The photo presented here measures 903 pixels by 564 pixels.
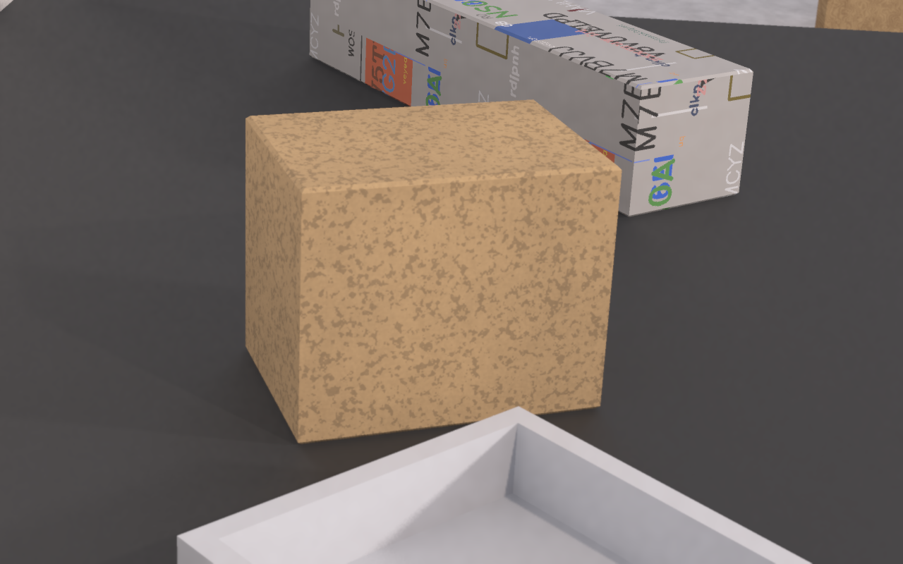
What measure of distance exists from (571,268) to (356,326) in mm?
47

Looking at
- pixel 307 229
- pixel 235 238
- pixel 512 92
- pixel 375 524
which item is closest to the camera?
pixel 375 524

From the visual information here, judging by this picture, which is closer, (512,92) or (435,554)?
(435,554)

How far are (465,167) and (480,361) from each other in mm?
41

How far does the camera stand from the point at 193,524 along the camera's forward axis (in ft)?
1.043

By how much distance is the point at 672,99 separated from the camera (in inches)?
18.52

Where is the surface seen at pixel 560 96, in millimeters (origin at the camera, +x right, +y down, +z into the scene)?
(31, -54, 493)

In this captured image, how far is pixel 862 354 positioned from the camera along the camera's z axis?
401 millimetres

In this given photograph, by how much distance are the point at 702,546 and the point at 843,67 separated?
0.378 meters

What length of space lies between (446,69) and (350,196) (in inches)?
8.54

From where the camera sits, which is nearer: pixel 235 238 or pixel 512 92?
pixel 235 238

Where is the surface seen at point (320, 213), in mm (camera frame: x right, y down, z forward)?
(-25, -13, 329)

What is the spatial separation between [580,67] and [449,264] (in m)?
0.156

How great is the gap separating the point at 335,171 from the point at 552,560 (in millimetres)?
88

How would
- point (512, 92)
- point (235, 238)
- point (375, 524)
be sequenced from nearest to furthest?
point (375, 524) < point (235, 238) < point (512, 92)

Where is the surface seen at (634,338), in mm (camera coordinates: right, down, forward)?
(43, 13, 403)

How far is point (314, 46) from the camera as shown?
60.8cm

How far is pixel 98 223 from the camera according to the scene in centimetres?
45.5

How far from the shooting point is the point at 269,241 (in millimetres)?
355

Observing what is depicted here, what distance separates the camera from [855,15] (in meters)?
3.179

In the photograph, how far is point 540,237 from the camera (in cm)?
34.7

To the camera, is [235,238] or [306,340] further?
[235,238]

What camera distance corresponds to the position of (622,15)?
3.351 meters
